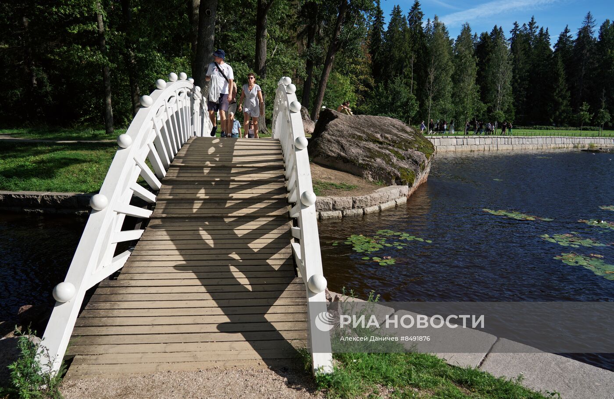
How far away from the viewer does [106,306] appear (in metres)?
3.75

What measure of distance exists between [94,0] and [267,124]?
15732 millimetres

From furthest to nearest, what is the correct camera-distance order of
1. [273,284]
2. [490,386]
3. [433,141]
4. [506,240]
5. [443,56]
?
[443,56] → [433,141] → [506,240] → [273,284] → [490,386]

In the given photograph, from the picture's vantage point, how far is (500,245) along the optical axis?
8.27 m

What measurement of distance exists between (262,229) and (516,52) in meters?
78.5

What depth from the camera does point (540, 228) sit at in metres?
9.59

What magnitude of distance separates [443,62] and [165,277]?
1944 inches

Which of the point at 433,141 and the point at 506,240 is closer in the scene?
the point at 506,240

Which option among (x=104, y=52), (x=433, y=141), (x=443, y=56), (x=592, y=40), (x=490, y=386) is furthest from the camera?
(x=592, y=40)

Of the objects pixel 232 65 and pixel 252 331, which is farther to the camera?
pixel 232 65

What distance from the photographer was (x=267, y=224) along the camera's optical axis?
5.08 meters

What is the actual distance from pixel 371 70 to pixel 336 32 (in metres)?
34.7

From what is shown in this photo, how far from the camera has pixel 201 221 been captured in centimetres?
515

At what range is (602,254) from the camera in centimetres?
783

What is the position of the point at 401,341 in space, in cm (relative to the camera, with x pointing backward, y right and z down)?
(-391, 94, 141)

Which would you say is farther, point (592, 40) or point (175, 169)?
point (592, 40)

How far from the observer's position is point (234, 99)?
9.18 meters

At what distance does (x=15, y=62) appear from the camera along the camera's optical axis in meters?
24.3

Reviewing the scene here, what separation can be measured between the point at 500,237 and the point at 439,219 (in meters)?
1.73

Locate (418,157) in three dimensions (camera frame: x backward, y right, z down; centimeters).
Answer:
(-1355, 383, -145)

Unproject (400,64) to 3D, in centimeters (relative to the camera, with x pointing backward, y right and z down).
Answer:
(-5481, 1301, -1873)

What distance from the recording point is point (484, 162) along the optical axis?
23.9m

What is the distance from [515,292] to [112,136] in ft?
51.2
